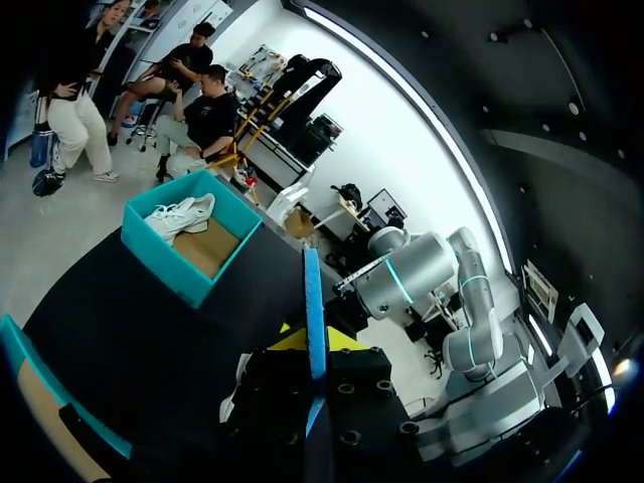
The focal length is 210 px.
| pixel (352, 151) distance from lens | 279 centimeters |
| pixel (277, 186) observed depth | 319 centimeters |
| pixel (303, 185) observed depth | 311 centimeters |
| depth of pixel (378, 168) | 288 centimeters |
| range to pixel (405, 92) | 228 centimeters |
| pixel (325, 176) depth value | 301 centimeters |
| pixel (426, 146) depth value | 263 centimeters |
